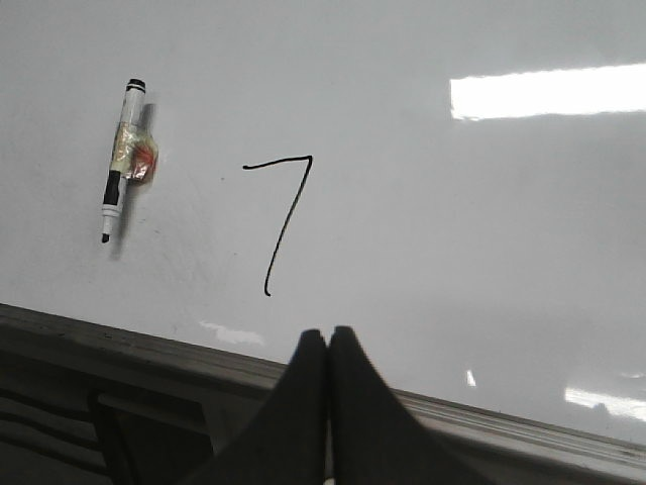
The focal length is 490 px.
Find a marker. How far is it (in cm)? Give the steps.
Location: (135, 90)
Endpoints: (104, 243), (137, 79)
Size in the image = sqrt((137 - 104)**2 + (243 - 79)**2) = 167 px
Physical size ~ 13.9 cm
Distance = focal length * physical size / size in the image = 490 * 13.9 / 167 = 40.8 cm
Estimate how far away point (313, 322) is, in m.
0.334
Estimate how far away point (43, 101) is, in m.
0.510
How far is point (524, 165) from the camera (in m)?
0.309
